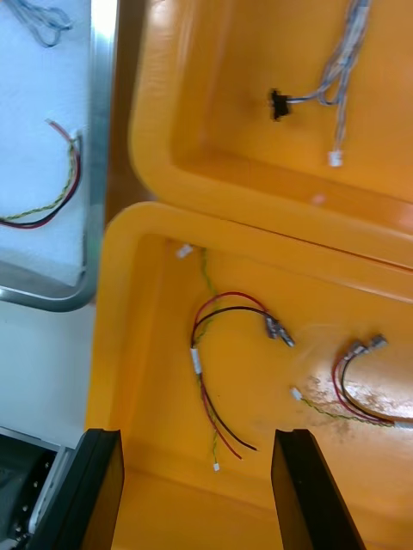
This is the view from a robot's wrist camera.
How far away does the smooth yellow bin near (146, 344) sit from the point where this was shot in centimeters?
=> around 26.0cm
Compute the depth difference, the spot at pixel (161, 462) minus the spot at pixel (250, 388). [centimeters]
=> around 5.5cm
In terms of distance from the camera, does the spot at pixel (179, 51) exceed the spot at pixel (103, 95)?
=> no
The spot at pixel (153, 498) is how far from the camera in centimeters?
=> around 31.2cm
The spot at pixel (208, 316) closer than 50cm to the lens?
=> yes
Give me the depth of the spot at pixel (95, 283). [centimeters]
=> around 21.3cm
